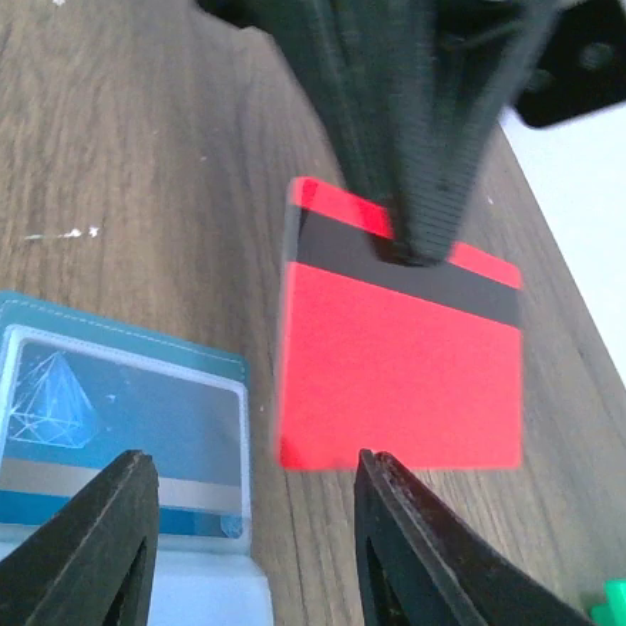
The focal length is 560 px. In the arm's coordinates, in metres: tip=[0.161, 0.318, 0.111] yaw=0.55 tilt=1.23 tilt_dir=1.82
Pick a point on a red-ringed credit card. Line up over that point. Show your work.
Red-ringed credit card: at (400, 356)
Spot straight below the gripper: (256, 484)
Offset right in the picture ≈ 0.025 m
Offset up in the picture ≈ 0.028 m
Picture right, in the arm's axes = (cos(yaw), sin(yaw)) = (cos(0.55), sin(0.55)) = (0.853, 0.523)
Picture up, in the arm's axes = (-sin(yaw), cos(yaw)) = (-0.523, 0.853)
Move = offset right · picture right + offset up · picture up = 0.025 · (0.853, 0.523) + 0.028 · (-0.523, 0.853) = (0.007, 0.037) m
Target = tip + move = (0.161, 0.318) + (0.007, 0.037) = (0.168, 0.355) m
Length of the move = √(0.007² + 0.037²) = 0.038 m
Lined up already (within 0.02 m)? 0.038 ≥ 0.02, so no
